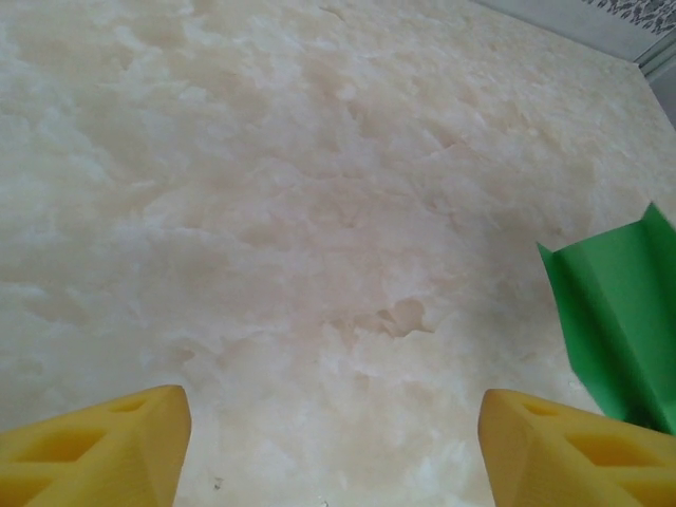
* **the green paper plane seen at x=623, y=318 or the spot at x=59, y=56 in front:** The green paper plane seen at x=623, y=318
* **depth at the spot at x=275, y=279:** 263 mm
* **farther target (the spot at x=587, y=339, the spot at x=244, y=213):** The spot at x=244, y=213
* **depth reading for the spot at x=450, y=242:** 340 mm
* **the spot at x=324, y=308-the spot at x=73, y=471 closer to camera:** The spot at x=73, y=471
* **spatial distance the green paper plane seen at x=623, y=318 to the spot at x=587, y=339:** 23 mm
